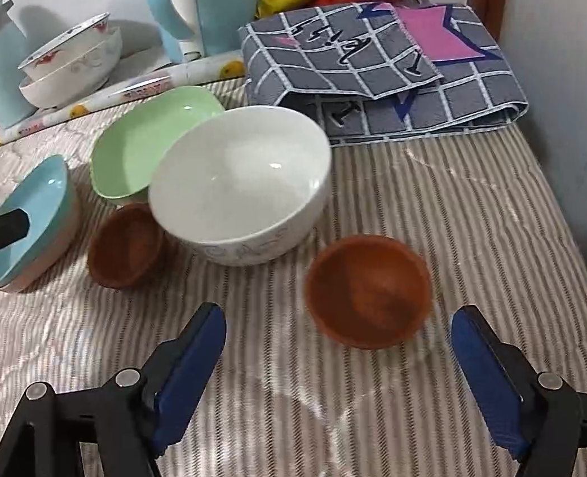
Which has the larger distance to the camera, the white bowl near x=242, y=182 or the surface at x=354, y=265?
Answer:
the white bowl near x=242, y=182
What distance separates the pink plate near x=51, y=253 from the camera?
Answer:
approximately 25.7 centimeters
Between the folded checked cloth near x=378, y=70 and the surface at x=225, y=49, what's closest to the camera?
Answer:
the folded checked cloth near x=378, y=70
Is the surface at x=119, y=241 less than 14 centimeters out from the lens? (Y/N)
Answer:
N
